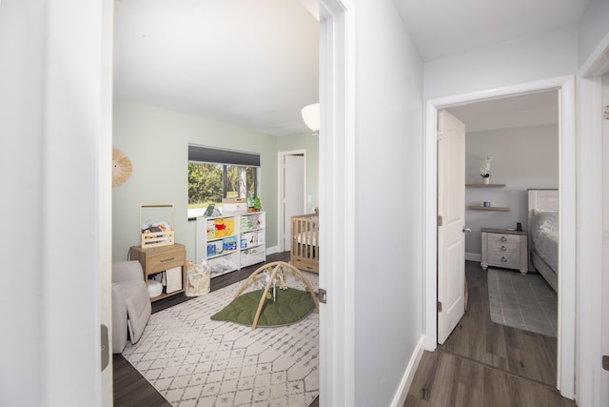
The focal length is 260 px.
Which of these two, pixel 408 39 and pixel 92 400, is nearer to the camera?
pixel 92 400

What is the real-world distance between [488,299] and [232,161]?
4.40 meters

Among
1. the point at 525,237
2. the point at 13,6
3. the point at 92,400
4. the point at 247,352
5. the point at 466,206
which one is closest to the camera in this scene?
the point at 13,6

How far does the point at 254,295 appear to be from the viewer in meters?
3.27

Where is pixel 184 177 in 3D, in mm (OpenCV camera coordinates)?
(-1841, -393, 3934)

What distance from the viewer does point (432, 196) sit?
2264mm

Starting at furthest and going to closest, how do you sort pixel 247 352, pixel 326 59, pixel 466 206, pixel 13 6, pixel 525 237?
1. pixel 466 206
2. pixel 525 237
3. pixel 247 352
4. pixel 326 59
5. pixel 13 6

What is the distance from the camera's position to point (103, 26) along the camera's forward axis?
42 centimetres

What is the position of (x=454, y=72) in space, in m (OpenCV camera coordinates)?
(1.27, -1.10, 2.17)

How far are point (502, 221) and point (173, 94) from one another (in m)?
5.82

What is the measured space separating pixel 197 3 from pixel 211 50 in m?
0.53

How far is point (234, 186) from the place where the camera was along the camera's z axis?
4.91 metres

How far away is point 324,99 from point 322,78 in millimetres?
88

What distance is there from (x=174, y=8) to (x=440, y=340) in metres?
3.26

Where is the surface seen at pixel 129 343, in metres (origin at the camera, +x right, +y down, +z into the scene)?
(-1.58, 1.26, 2.33)

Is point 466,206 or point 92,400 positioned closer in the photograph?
point 92,400

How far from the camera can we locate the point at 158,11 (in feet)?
5.44

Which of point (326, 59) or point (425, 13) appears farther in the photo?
point (425, 13)

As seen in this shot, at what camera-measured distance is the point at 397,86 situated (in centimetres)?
165

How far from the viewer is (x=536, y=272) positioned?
4.27m

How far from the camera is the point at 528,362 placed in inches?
81.8

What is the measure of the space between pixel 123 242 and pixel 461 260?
13.2 feet

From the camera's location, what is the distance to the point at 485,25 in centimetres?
178
